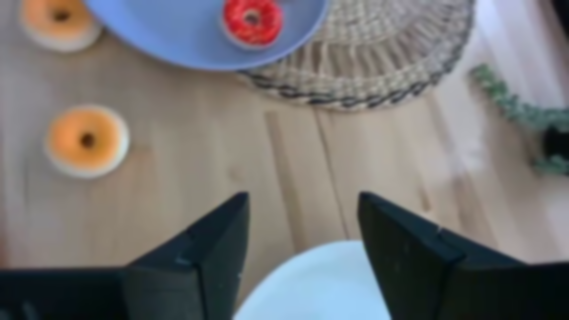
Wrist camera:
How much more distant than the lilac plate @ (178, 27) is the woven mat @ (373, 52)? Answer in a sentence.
Along the optical axis, the woven mat @ (373, 52) lies beyond the lilac plate @ (178, 27) by 5.0 cm.
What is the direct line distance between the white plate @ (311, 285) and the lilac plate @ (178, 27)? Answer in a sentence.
The lilac plate @ (178, 27) lies at a distance from the white plate @ (311, 285) of about 22.3 cm.
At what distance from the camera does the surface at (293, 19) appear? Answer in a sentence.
From the look of it, the surface at (293, 19) is 24.8 cm from the camera.
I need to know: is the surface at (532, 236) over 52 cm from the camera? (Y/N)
N.
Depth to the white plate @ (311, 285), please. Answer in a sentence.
From where the picture was taken, the white plate @ (311, 285) is about 21.1 cm away.
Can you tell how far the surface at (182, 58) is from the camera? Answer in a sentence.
Relative to the camera, the surface at (182, 58) sits at a depth of 20.4 cm.
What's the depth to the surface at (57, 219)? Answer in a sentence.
The surface at (57, 219) sits 18.6 cm from the camera.
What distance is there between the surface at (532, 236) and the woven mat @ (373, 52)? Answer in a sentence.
A straight line from the surface at (532, 236) to the woven mat @ (373, 52) would be 23.9 cm long.
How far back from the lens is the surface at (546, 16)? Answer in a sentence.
The distance from the camera to the surface at (546, 16) comes out to 36.2 cm.
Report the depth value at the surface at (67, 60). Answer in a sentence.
From the lens, the surface at (67, 60) is about 20.8 cm away.
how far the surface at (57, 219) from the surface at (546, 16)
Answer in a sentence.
The distance from the surface at (57, 219) to the surface at (546, 16) is 55.6 cm.
